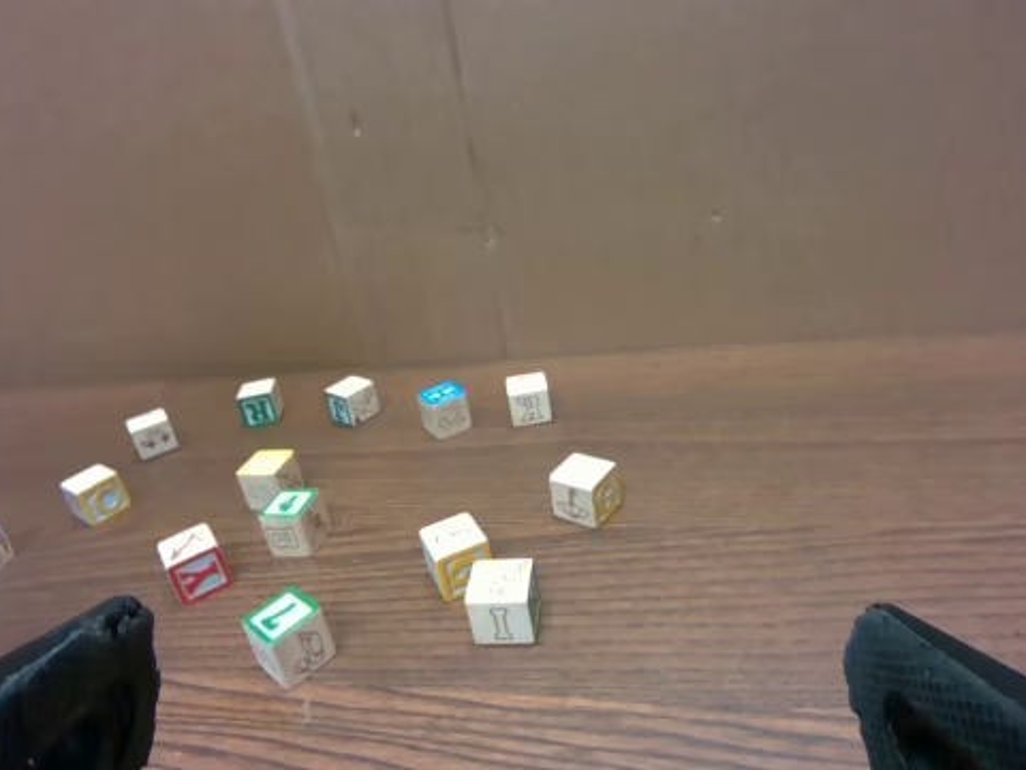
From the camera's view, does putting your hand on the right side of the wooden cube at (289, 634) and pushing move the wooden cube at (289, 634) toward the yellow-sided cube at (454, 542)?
No.
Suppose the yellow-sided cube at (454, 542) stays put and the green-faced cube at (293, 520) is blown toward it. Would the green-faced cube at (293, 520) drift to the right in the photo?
Yes.
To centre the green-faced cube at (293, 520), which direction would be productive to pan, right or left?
Left.
